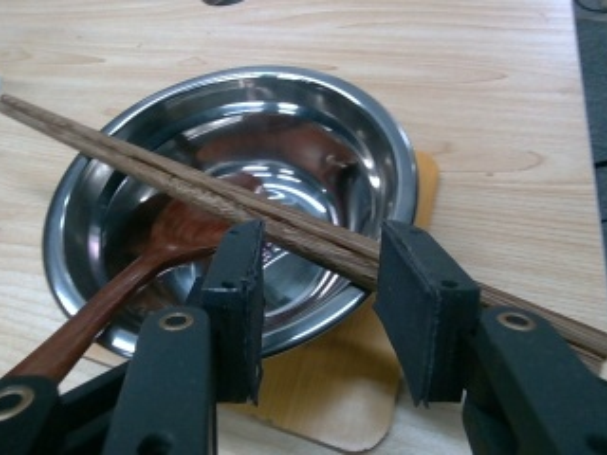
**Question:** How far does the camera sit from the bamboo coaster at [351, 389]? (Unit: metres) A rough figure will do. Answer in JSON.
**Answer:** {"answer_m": 0.15}

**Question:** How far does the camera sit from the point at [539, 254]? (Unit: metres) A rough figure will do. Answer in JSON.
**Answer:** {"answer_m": 0.17}

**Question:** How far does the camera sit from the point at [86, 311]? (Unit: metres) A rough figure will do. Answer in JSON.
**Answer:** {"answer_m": 0.11}

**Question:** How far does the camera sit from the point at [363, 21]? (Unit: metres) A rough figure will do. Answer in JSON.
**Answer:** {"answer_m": 0.29}

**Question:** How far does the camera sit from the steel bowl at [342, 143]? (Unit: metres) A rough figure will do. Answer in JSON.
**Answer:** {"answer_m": 0.18}

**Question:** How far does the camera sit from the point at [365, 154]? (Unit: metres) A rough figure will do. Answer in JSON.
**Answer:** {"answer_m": 0.17}

